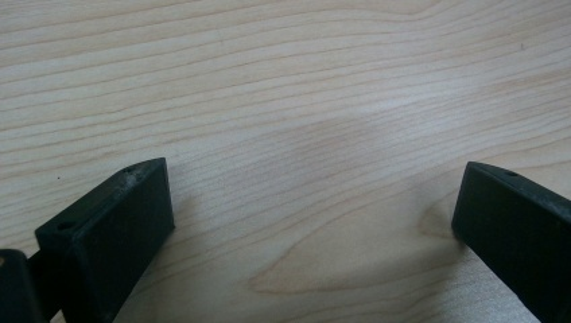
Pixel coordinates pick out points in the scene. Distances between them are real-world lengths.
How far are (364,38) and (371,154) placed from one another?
2.29 inches

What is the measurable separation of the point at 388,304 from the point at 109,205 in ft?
0.261

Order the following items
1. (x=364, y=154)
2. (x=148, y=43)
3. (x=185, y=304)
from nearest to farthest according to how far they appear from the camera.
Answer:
(x=185, y=304), (x=364, y=154), (x=148, y=43)

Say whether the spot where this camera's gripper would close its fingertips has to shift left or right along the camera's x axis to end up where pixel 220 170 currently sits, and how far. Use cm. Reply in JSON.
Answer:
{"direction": "left", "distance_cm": 3.3}

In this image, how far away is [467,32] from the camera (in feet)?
0.437

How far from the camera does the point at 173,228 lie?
9.3 centimetres

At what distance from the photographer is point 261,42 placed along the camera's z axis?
0.129 metres

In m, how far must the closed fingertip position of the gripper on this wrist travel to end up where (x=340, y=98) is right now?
0.034

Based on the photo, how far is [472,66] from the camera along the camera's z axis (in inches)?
4.91

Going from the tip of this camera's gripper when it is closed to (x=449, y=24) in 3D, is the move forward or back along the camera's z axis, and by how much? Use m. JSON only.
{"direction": "forward", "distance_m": 0.023}

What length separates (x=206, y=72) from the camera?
12.2cm

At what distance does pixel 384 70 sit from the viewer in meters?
0.123

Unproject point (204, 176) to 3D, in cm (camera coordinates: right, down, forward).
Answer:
(-2.8, 0.6, 10.3)

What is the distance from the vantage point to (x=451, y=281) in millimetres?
89

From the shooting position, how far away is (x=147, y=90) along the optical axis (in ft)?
0.386

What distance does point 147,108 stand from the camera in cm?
11.4

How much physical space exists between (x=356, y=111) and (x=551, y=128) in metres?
0.076

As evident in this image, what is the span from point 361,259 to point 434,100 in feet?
0.233

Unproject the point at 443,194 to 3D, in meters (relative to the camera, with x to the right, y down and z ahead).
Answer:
(0.055, 0.012, 0.101)

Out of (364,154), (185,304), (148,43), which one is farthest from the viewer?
(148,43)

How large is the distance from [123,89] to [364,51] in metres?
0.103

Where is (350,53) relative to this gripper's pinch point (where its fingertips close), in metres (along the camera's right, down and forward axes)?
(0.018, -0.054, 0.015)

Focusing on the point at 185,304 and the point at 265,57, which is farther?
the point at 265,57

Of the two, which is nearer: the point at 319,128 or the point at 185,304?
the point at 185,304

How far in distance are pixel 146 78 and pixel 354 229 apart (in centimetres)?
10.1

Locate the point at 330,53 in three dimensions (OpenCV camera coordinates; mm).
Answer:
(20, -47, 127)

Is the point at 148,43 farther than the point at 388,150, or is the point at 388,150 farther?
the point at 148,43
